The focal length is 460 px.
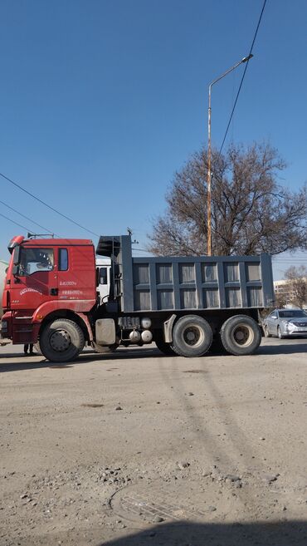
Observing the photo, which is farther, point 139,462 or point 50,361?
point 50,361

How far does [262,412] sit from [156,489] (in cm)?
303

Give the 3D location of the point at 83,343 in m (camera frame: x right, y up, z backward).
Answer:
(-1.95, -1.96, -12.95)

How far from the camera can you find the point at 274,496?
3.81m

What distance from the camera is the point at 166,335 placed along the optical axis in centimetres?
1355

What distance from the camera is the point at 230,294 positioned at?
13906 mm

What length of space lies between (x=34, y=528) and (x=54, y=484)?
783 millimetres

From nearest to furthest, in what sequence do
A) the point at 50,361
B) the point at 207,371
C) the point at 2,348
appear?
the point at 207,371, the point at 50,361, the point at 2,348

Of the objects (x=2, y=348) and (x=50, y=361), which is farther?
(x=2, y=348)

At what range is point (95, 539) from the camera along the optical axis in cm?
317

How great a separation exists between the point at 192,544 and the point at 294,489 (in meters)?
1.26

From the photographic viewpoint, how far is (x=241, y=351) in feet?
45.5

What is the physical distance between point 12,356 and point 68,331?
4222 millimetres

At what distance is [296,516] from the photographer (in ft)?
11.4

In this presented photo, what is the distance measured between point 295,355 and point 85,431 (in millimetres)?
9552

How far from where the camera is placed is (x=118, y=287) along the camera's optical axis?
13.7 metres

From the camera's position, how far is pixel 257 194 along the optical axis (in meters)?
31.2

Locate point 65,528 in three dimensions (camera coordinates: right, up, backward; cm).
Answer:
(-63, -182, -333)

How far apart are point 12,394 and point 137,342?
5.87 metres

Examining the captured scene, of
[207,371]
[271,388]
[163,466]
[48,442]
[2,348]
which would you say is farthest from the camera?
[2,348]

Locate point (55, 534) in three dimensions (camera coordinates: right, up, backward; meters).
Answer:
(-0.68, -1.82, -3.24)

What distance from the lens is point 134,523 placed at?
338 centimetres

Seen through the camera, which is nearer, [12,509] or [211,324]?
[12,509]
